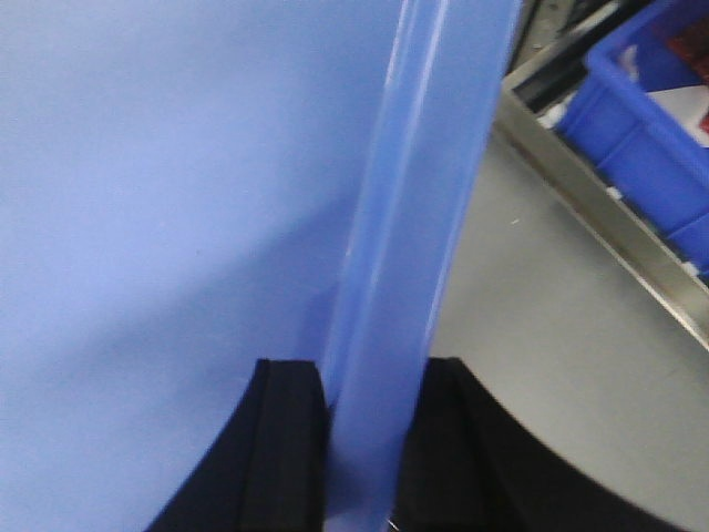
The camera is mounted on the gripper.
Tell me how far into the scene the surface at x=227, y=91 sits, measured from the camera. -> 22.0 centimeters
If I'm looking through this camera, how far away is the tray located at x=165, y=222? -> 20.9 centimeters
how far away is the surface at x=33, y=258 from the camera in this shot -> 22.1 centimeters
Looking at this photo, what's the depth of the surface at x=164, y=377? -> 20.1 centimeters
Could you figure out which of the surface at x=424, y=348 and the surface at x=82, y=51 is farther away? -> the surface at x=82, y=51
What distance is there between the surface at x=397, y=287 and the tray located at x=165, y=222? -> 13.4 centimeters
For this image, determine the depth of the surface at x=397, y=287. -> 10.2 centimeters
How much distance separates the camera from the surface at x=390, y=308? -> 10.1 centimeters
